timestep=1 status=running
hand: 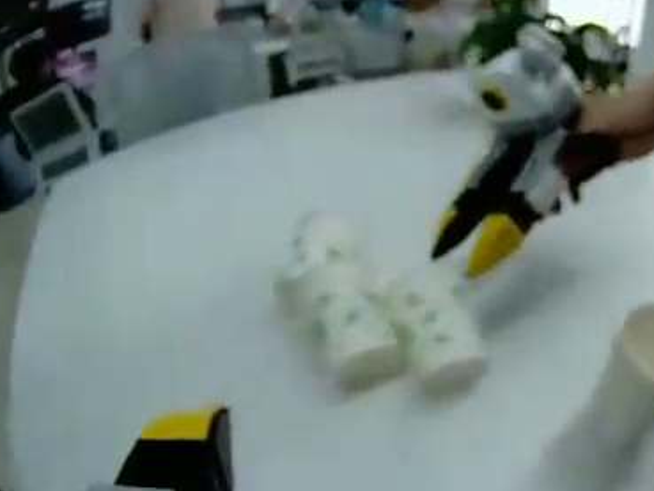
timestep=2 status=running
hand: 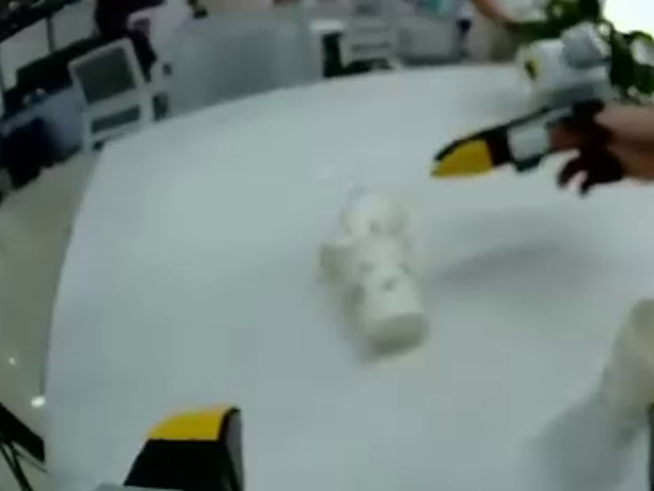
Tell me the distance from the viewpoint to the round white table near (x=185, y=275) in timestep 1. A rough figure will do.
429 millimetres.
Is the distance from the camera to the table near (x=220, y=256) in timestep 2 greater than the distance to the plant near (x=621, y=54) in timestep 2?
No.
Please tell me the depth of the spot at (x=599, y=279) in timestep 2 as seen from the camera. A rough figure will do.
337 millimetres.
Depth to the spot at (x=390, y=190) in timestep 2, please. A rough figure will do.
527 millimetres.
